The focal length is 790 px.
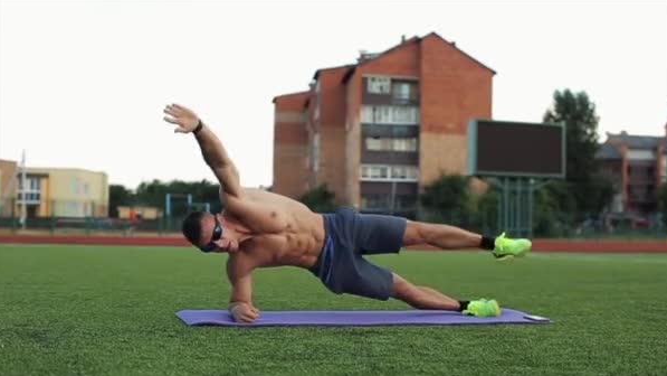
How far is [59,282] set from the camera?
10.2m

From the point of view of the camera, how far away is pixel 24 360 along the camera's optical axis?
414 centimetres

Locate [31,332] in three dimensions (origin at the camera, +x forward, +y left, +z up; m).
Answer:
(5.24, 2.00, -0.96)

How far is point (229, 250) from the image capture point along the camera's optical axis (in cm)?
590

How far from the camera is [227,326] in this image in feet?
18.7

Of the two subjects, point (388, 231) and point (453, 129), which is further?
point (453, 129)

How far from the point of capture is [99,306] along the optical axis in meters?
7.19

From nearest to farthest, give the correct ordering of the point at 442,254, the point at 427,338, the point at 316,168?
the point at 427,338 → the point at 442,254 → the point at 316,168

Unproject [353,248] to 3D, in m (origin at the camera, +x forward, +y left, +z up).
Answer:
(6.21, -0.16, -0.48)

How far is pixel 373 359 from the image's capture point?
4390 millimetres

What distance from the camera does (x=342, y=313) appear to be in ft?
21.5

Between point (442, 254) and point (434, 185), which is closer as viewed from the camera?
point (442, 254)

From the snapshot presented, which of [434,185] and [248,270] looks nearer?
[248,270]

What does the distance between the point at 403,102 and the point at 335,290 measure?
5001cm

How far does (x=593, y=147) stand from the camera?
224 feet

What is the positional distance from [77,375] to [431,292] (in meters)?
3.49

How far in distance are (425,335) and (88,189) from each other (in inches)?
2650

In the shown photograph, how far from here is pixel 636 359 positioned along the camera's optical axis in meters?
4.53

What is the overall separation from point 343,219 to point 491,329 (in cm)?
141

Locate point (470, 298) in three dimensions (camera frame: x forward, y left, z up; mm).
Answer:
(9418, -1636, -1310)

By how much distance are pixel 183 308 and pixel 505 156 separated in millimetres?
26585

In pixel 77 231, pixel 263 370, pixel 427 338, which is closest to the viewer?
pixel 263 370

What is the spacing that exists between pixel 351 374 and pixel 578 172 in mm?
67575
